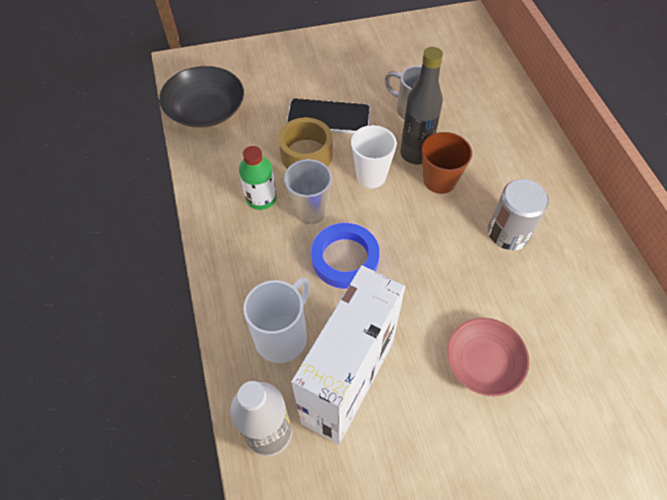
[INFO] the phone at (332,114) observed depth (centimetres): 109.8
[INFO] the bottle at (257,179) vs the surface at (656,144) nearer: bottle at (257,179)
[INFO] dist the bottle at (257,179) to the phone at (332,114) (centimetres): 26.0
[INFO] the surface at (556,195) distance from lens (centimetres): 100.5
